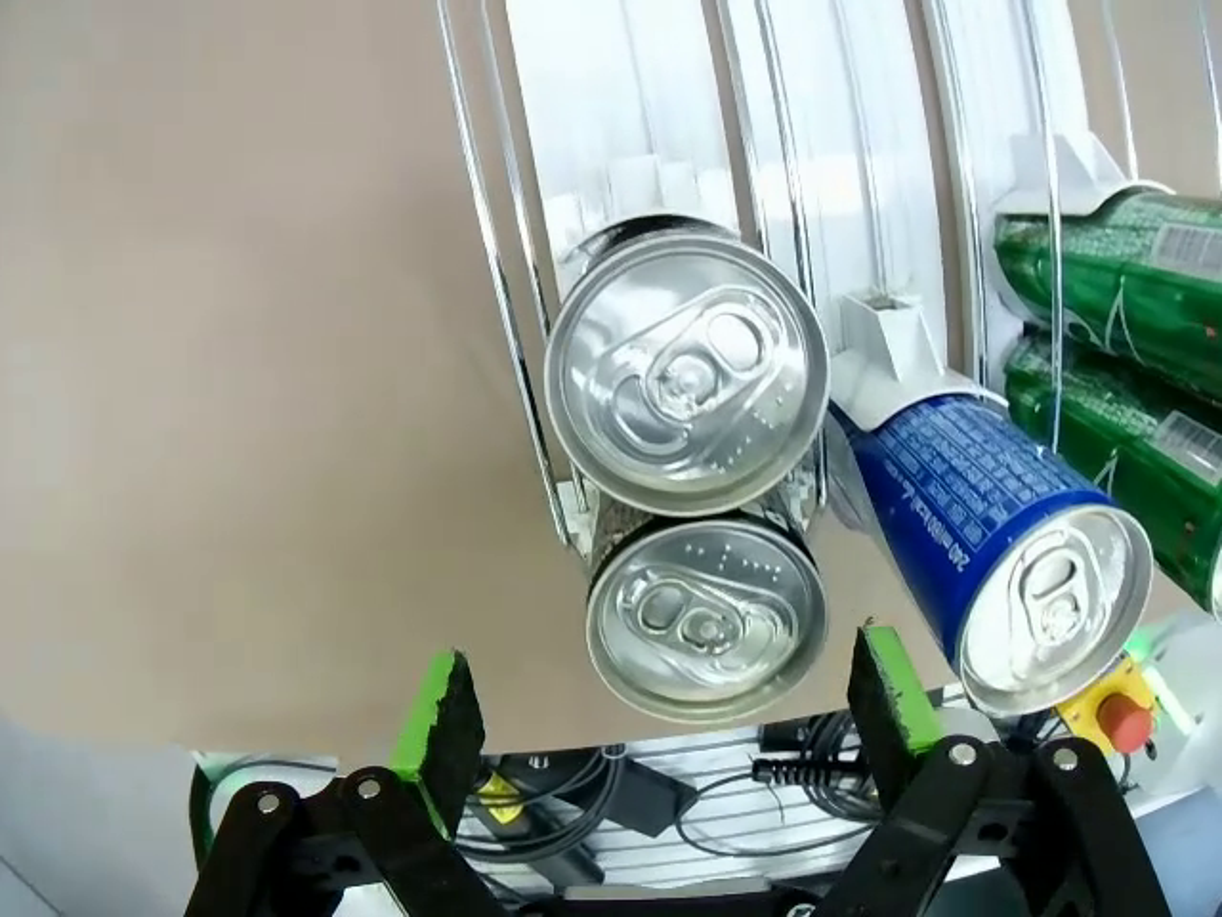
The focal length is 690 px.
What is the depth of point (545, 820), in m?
0.527
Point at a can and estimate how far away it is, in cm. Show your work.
Position in the image: (690, 367)
Edges: (547, 365), (827, 365)
Span in the image = 827 - 547 = 280 px
Physical span ~ 5.2 cm
Distance = focal length * physical span / span in the image = 690 * 5.2 / 280 = 12.8 cm
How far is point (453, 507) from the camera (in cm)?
27.4
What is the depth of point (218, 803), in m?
0.549
